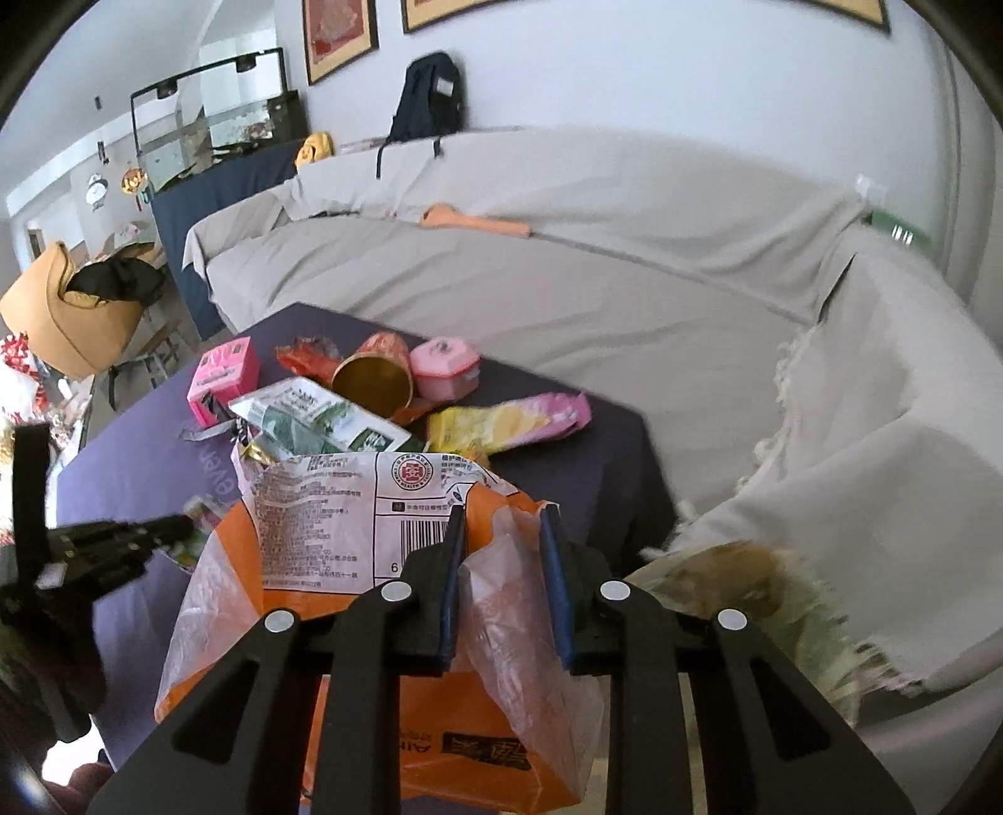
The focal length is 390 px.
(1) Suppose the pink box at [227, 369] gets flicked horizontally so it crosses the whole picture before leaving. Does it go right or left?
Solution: right
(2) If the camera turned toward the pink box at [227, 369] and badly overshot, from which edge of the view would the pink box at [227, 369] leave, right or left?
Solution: right
